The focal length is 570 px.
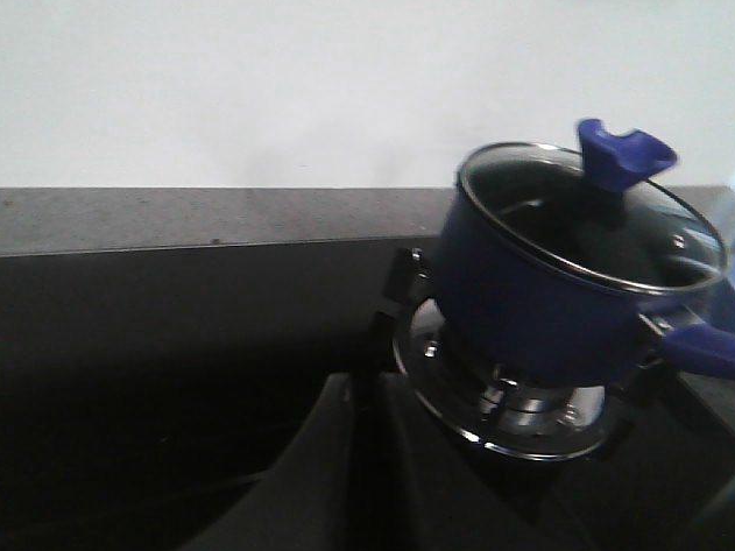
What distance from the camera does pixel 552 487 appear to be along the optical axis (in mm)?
358

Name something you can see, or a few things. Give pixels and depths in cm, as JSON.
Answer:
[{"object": "blue knob", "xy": [622, 153], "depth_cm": 33.0}]

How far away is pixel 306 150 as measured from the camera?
56.2cm

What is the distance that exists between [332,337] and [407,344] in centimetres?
5.5

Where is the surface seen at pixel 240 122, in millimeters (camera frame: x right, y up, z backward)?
(-115, 138, -515)

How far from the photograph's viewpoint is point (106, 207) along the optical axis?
1.589 feet

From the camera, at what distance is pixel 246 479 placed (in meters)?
0.327

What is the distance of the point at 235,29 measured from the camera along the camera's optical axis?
461mm

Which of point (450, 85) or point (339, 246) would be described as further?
point (450, 85)

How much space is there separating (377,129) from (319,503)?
1.757 feet

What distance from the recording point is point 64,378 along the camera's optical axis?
352 mm

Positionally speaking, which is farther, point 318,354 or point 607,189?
point 318,354

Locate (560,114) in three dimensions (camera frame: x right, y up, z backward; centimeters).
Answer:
(22.2, 18.4, -65.5)

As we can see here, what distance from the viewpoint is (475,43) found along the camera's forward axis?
1.823ft

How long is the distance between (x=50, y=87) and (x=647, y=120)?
65.4 centimetres

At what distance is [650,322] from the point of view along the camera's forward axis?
307 millimetres

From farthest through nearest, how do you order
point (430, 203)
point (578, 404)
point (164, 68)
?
point (430, 203)
point (164, 68)
point (578, 404)

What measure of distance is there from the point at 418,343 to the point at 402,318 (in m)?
0.025
